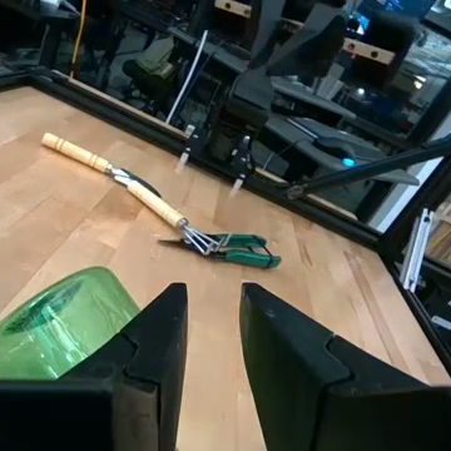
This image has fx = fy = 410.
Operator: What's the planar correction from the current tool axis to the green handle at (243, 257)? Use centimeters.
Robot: It's 7.4 centimeters to the right and 14.6 centimeters down.
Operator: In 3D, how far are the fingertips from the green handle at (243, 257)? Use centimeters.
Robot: It's 39.5 centimeters.
